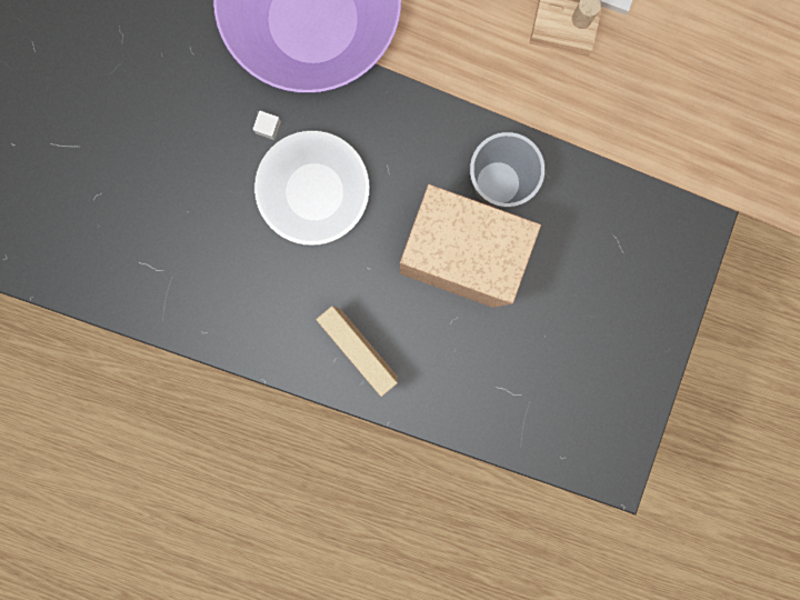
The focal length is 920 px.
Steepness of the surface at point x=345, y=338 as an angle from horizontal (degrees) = 0°
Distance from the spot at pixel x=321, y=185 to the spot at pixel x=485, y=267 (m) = 0.24 m
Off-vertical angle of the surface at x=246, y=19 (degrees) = 37°
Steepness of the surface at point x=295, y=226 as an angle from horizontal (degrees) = 48°
